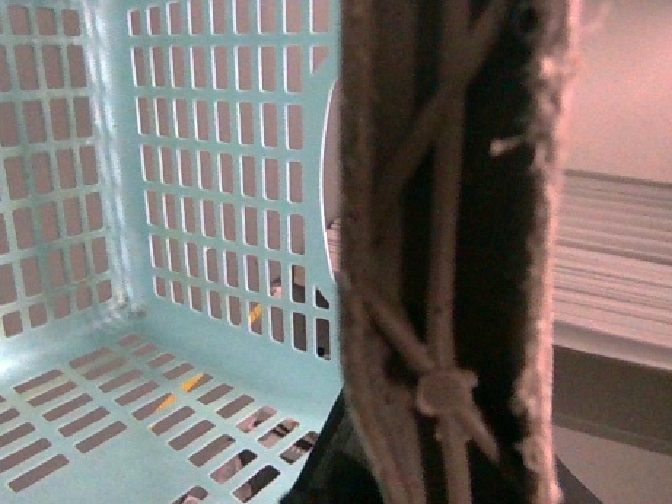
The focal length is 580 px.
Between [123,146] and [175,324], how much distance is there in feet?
0.35

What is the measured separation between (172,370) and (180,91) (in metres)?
0.15

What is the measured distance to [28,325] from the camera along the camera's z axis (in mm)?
325

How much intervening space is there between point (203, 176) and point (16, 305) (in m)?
0.12

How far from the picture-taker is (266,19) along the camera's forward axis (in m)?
0.26

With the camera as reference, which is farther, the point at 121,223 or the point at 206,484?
the point at 121,223

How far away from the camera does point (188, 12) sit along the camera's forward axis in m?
0.29

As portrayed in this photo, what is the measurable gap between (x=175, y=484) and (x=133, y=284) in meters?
0.14

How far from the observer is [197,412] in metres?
0.29

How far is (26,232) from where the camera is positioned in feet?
1.03

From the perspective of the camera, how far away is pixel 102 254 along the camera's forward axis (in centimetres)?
34.8

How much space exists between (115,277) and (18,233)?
6.2cm

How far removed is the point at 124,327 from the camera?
13.82 inches

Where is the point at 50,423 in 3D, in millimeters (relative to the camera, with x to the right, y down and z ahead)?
(-137, 82, 283)

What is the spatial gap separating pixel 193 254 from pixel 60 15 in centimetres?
14.3

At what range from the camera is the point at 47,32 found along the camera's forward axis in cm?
28.9

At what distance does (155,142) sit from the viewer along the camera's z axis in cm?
32.3

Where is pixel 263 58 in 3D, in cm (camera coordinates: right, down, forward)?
(-3.4, -9.0, 26.9)

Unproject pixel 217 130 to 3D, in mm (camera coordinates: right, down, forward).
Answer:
(-61, -63, 301)
